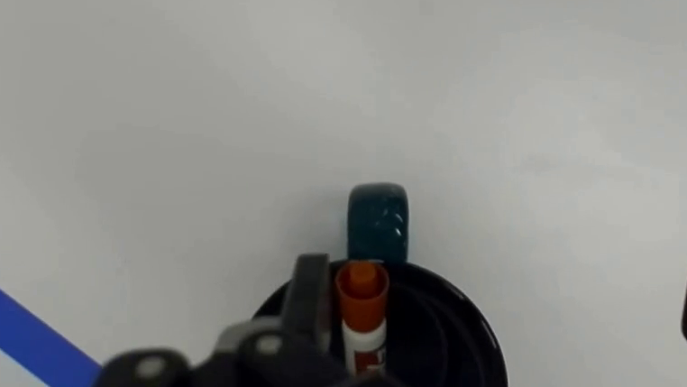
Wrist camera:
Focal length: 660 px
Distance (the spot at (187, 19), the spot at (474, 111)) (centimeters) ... 15.9
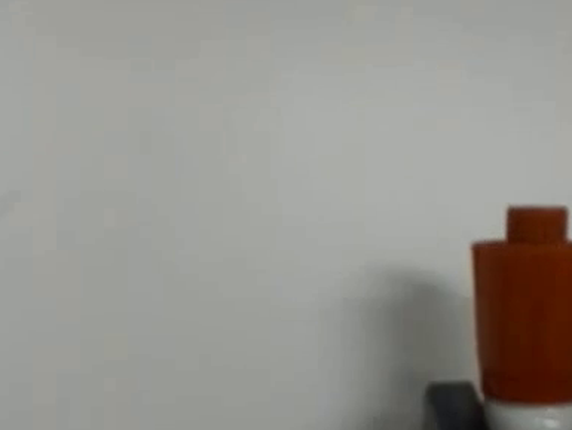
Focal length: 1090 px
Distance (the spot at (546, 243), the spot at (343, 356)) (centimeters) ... 4.5
